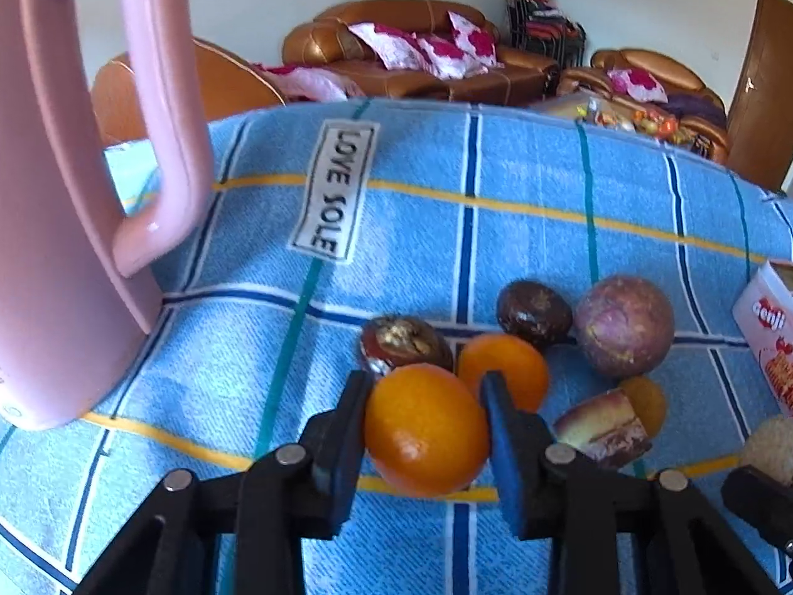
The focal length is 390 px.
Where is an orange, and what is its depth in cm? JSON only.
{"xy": [424, 426], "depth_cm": 9.4}
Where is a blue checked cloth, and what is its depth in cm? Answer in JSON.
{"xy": [480, 199], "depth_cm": 22.0}
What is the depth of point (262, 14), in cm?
165.4
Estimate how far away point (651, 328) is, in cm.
14.3
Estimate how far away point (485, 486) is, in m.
0.128
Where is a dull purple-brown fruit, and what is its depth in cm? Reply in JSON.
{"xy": [532, 312], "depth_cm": 16.6}
